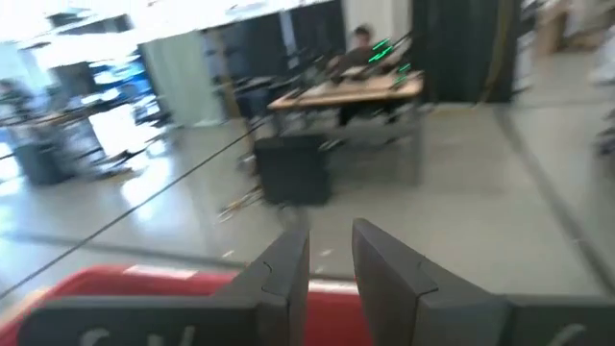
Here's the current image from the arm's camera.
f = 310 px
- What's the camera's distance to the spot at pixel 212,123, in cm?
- 558.4 cm
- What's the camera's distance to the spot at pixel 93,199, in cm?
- 353.9 cm
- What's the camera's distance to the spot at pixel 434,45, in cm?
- 398.8 cm
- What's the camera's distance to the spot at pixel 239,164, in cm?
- 371.1 cm
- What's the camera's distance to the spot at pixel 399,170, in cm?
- 294.8 cm
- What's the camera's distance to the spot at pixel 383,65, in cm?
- 285.0 cm
